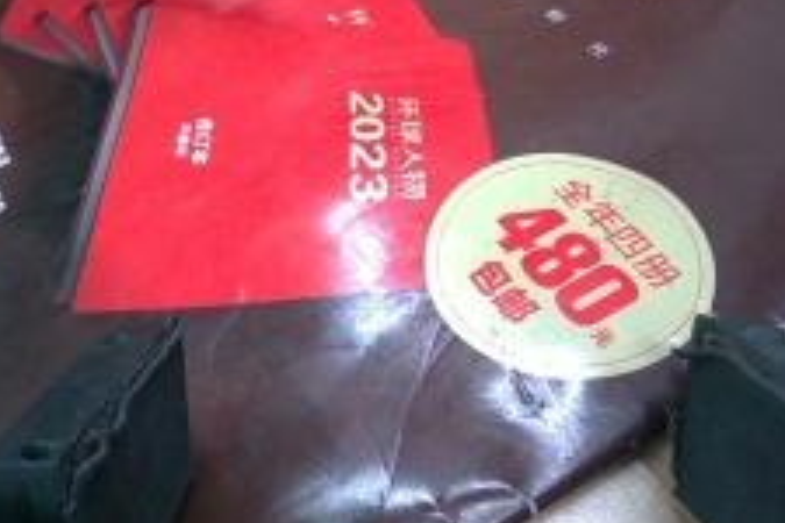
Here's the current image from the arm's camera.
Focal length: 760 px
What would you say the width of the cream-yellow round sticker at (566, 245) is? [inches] About 1.7 inches
